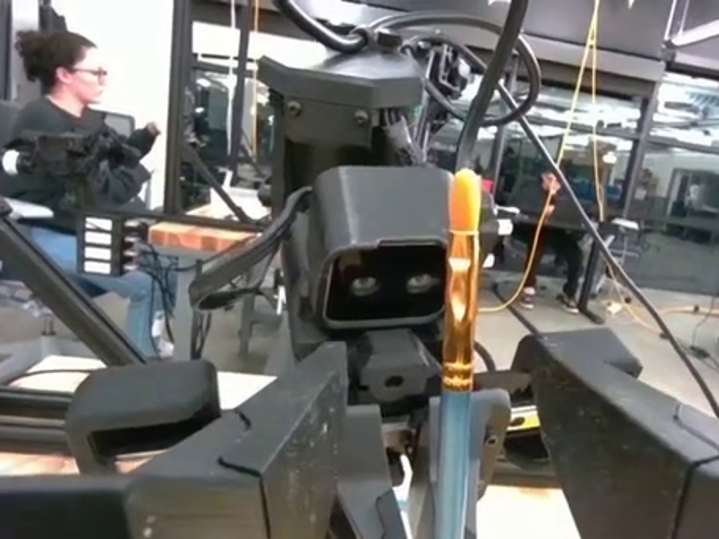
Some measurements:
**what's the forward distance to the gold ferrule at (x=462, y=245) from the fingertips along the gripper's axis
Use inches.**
0.3 inches

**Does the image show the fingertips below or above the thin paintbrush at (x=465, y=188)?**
below

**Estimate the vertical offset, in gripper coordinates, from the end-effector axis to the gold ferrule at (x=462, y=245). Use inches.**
1.0 inches up

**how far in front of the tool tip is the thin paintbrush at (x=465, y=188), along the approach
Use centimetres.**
1.1 centimetres

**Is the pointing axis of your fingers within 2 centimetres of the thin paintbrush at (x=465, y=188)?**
no

